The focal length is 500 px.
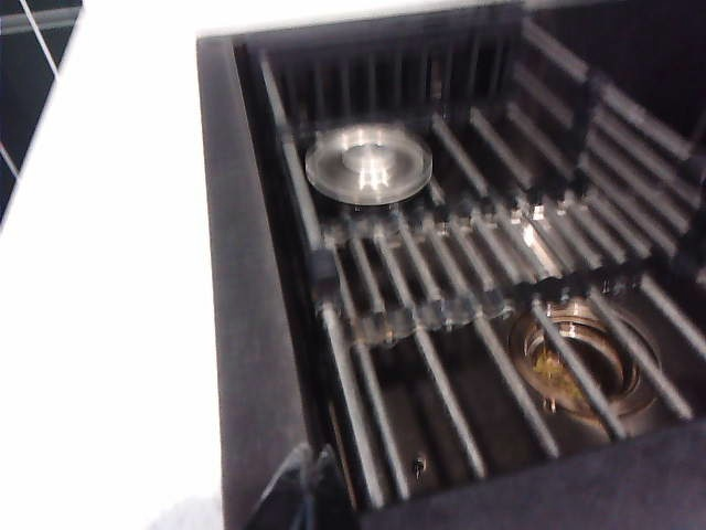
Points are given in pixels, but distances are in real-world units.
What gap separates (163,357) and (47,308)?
0.05m

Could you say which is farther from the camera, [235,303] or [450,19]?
[450,19]

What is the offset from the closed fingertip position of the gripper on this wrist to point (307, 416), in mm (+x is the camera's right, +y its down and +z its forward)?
(-7, 6, 52)

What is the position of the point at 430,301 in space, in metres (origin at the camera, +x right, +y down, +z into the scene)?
(0.036, 0.019, 0.265)

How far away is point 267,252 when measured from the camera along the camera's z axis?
194 mm

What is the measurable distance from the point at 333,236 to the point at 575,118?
0.568 ft

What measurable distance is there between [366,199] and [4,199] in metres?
0.43

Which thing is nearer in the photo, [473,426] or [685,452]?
[685,452]

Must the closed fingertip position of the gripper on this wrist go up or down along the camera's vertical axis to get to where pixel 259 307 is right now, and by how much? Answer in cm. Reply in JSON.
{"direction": "up", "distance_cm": 2.4}

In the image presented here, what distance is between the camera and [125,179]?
0.777ft

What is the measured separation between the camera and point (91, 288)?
0.19m

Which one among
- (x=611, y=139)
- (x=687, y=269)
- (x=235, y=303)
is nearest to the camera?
(x=235, y=303)

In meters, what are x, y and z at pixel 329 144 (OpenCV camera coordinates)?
(-0.024, -0.087, 0.358)

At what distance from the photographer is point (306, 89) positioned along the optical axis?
1.198 ft

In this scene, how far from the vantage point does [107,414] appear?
14.9 centimetres

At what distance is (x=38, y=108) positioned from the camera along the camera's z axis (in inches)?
18.64

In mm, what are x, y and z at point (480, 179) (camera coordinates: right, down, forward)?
(81, -59, 343)

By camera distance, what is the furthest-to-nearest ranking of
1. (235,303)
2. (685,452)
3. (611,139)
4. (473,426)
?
1. (473,426)
2. (611,139)
3. (235,303)
4. (685,452)

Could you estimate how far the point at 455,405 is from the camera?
223 mm

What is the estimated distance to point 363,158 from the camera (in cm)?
33.6

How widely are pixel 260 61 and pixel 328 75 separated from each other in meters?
0.05

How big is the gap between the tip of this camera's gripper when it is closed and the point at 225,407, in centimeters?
6.1

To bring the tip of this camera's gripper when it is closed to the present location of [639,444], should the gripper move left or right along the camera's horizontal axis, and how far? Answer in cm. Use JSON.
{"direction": "right", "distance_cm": 8.1}

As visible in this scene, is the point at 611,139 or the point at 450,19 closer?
the point at 611,139

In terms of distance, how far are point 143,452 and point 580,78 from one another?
31.2 cm

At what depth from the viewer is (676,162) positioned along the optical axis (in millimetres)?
253

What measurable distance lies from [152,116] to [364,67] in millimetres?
157
